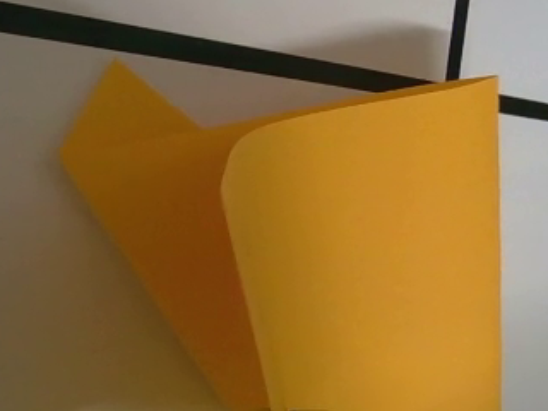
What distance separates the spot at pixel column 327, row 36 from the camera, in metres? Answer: Depth: 0.117 metres.
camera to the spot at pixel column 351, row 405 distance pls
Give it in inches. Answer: Estimated at 5.1 inches.
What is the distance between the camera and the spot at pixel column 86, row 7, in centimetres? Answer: Looks like 9.4 centimetres.
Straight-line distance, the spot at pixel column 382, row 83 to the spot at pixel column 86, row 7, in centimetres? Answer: I'd say 5.6 centimetres.
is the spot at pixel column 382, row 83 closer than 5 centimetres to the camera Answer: no
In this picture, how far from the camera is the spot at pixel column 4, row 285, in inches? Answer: I'd say 3.7 inches.
